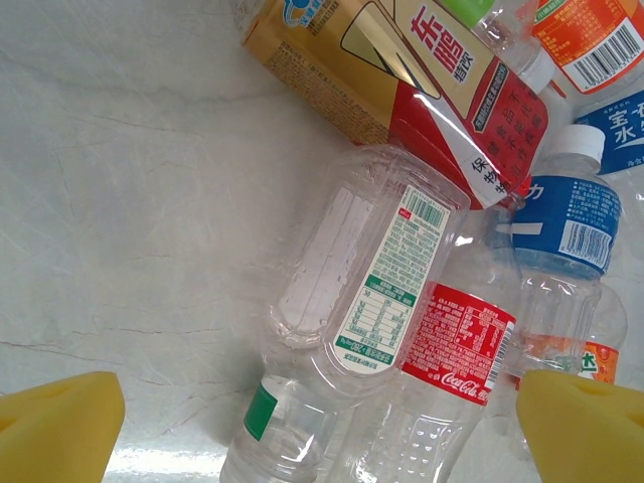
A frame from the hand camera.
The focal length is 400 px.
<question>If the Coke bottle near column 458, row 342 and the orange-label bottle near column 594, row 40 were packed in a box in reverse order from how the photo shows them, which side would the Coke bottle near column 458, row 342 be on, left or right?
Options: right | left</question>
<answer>right</answer>
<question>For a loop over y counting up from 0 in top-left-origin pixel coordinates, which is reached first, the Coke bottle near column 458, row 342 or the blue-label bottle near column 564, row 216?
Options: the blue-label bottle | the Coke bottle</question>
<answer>the blue-label bottle</answer>
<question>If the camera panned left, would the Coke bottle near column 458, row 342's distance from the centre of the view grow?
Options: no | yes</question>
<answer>yes</answer>
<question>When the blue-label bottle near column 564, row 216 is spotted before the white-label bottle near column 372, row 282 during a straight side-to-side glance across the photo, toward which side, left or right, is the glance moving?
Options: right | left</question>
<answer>left</answer>
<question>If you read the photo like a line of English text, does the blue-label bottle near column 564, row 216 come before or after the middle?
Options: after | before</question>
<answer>after</answer>
